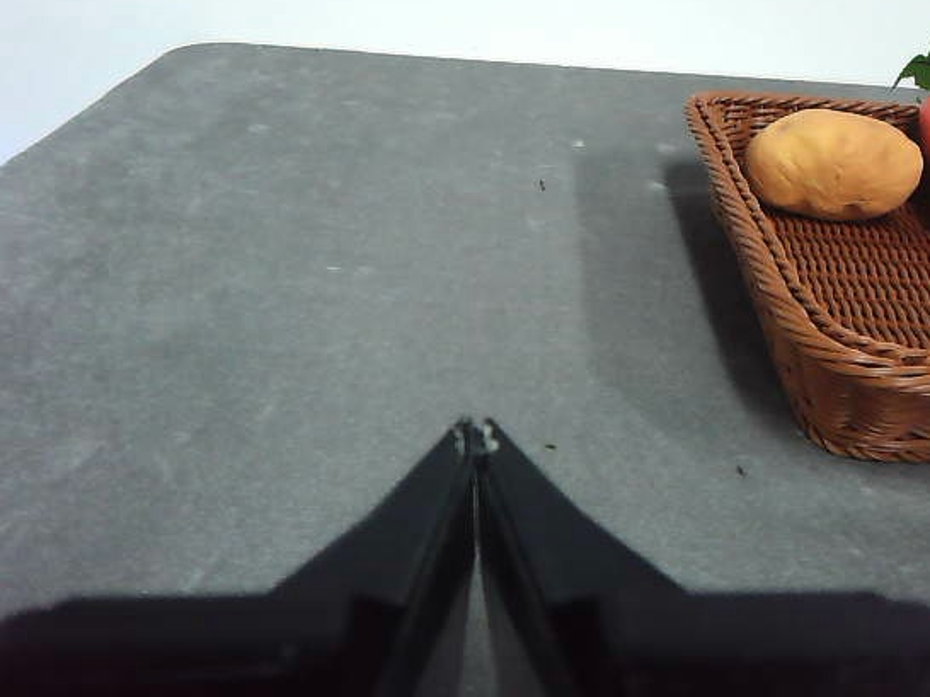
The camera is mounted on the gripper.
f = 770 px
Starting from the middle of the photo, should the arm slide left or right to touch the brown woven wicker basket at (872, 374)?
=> Right
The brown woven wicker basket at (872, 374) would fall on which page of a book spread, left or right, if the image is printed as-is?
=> Right
